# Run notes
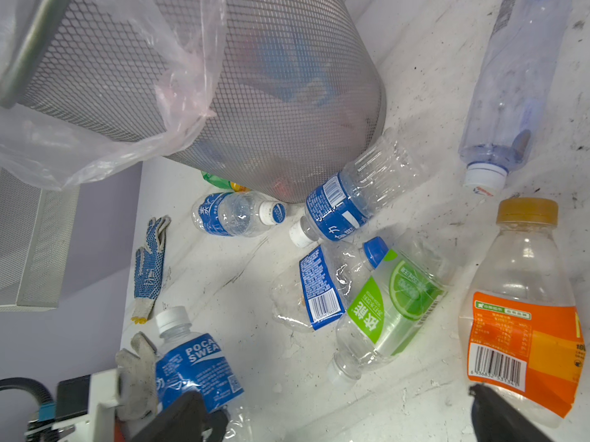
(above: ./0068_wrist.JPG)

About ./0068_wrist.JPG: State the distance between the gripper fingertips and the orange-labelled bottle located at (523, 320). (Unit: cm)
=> 18.9 centimeters
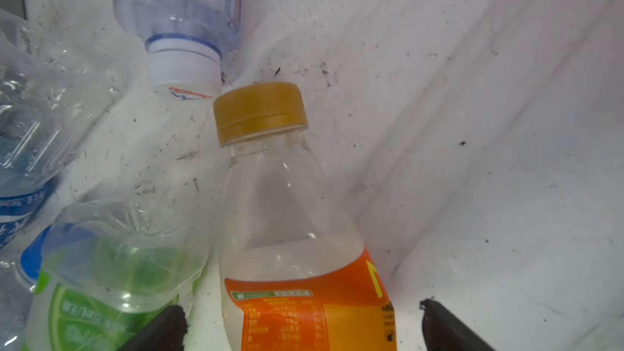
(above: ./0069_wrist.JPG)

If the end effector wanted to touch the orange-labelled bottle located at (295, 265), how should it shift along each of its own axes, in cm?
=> Left 0.1 centimeters, then up 0.9 centimeters, then forward 1.4 centimeters
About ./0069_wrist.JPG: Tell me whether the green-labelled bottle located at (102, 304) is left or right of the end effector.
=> Left
